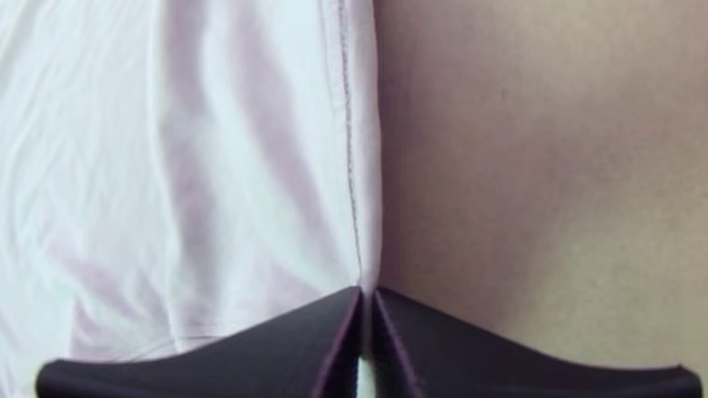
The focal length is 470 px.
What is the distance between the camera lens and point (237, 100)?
15.6 centimetres

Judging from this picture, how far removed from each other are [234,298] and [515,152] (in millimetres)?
108

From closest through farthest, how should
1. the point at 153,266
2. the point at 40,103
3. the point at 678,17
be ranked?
the point at 678,17 → the point at 153,266 → the point at 40,103

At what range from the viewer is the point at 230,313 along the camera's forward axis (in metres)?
0.165

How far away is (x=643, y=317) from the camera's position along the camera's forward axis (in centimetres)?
11.7

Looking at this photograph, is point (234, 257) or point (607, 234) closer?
point (607, 234)

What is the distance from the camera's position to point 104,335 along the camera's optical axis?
204 mm

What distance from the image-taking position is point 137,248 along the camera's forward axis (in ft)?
0.632

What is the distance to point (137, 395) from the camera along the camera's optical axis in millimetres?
38

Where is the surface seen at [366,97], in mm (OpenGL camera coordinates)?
(3, 28, -126)

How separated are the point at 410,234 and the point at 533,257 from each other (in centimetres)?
3.9

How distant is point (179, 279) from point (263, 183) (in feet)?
0.178

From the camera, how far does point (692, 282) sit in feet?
0.363

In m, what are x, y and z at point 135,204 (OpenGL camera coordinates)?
(-0.096, -0.003, -0.193)

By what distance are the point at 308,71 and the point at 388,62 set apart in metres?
0.026

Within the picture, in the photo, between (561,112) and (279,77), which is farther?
(279,77)

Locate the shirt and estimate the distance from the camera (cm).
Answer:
(261,138), 15.2 cm

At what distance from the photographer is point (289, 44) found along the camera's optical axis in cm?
14.9
